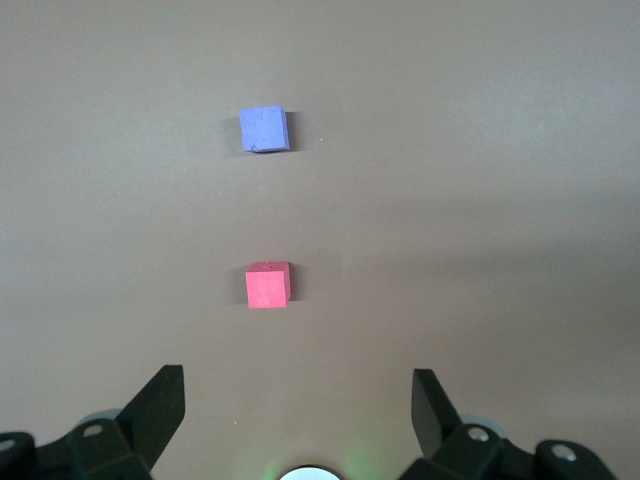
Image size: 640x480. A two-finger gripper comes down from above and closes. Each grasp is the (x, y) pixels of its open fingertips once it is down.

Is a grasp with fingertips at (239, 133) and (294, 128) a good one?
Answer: Yes

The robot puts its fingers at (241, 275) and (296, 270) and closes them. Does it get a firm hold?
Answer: Yes

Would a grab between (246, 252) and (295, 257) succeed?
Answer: No

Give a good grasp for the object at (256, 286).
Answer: [[244, 284], [293, 282]]

